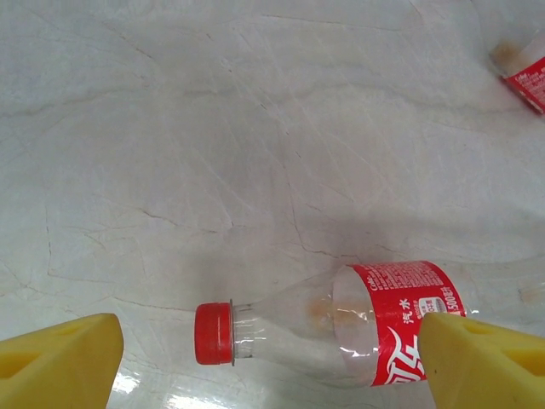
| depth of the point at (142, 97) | 21.0 centimetres. |
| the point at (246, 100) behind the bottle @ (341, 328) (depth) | 6.6 centimetres. |
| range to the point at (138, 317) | 19.6 centimetres. |
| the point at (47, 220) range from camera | 19.6 centimetres. |
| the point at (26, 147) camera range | 19.9 centimetres. |
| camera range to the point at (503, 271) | 22.8 centimetres. |
